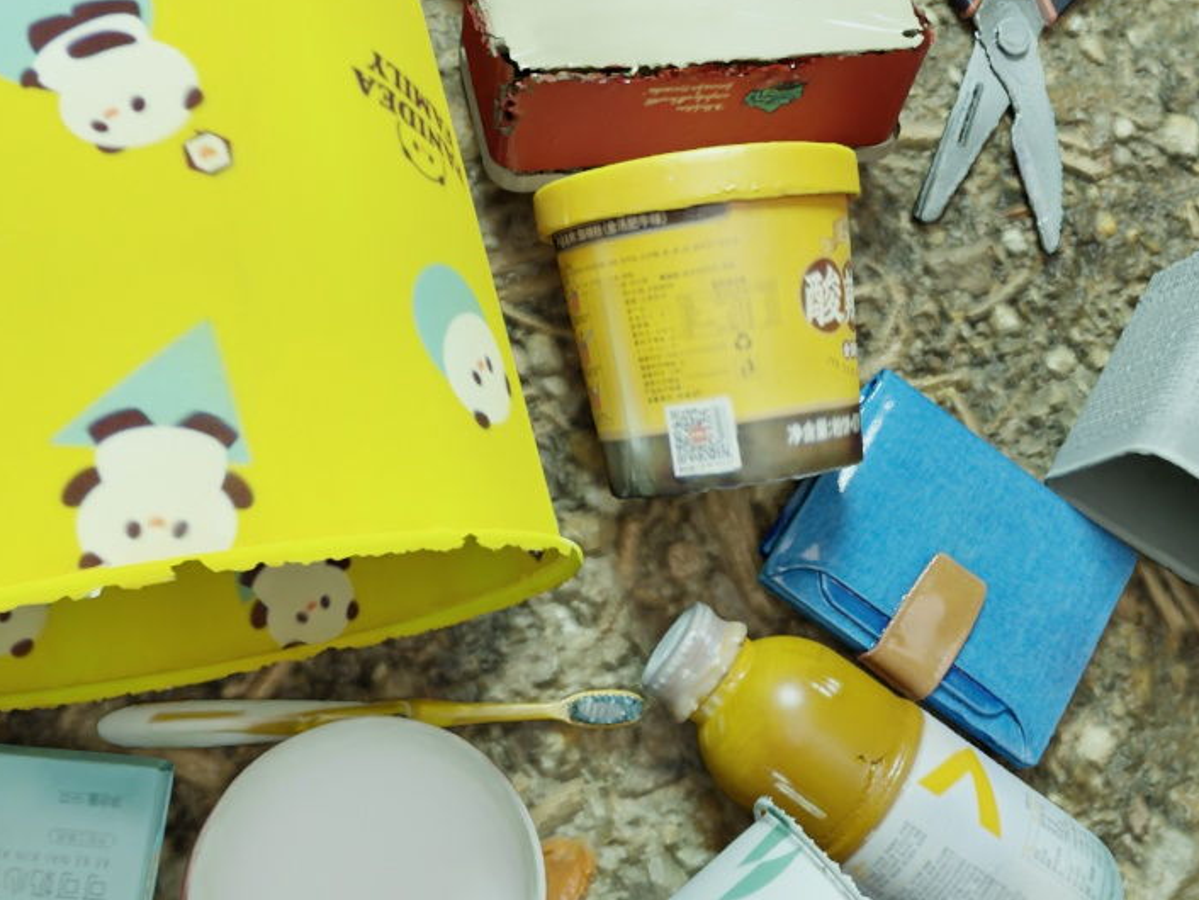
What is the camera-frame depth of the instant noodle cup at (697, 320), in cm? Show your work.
Opposite edges: (697, 149), (697, 492)
Actual size across the line of sight ≈ 12.4 cm
Apparent size = 492 - 149 = 343 px
Focal length ≈ 1560 px
Depth = focal length × actual size / apparent size = 1560 × 12.4 / 343 = 56.4 cm
